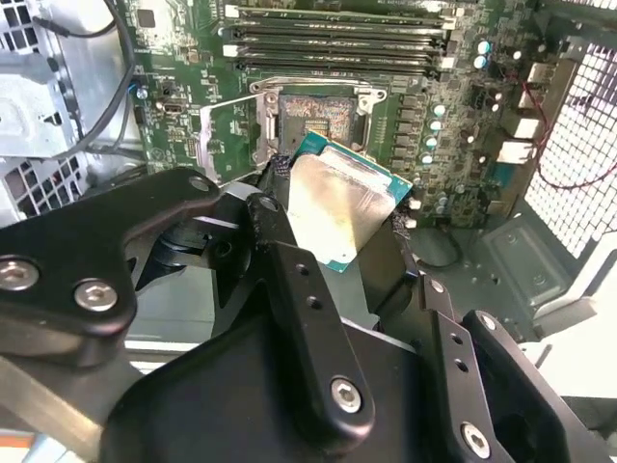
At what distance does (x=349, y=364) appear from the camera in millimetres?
68

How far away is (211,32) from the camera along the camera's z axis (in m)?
0.27

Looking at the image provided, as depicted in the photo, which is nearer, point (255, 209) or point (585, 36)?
point (255, 209)

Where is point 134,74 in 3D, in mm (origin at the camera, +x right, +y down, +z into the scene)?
(-128, -115, 282)

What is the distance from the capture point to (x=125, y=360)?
6.3cm

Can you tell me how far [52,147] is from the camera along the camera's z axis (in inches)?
9.01

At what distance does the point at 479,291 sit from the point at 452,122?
13.3 centimetres

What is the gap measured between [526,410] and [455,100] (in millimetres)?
252

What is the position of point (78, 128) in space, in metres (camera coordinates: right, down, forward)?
(-0.191, -0.085, 0.318)

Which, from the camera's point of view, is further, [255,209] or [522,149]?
[522,149]

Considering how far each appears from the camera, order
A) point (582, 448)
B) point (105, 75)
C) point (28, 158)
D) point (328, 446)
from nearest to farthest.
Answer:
1. point (328, 446)
2. point (582, 448)
3. point (28, 158)
4. point (105, 75)

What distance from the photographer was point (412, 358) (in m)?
0.09

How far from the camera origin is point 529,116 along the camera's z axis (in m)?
0.27

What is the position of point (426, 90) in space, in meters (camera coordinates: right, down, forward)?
(0.090, -0.104, 0.284)

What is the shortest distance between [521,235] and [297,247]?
242mm

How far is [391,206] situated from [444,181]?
0.676ft

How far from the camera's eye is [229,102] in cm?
29.1

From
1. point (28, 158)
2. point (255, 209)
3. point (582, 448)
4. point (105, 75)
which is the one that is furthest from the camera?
point (105, 75)

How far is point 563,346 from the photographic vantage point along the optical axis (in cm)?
22.8

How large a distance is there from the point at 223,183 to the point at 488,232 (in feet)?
0.75

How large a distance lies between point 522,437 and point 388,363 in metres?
0.04

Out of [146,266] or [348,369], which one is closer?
[348,369]

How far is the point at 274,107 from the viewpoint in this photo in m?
0.29
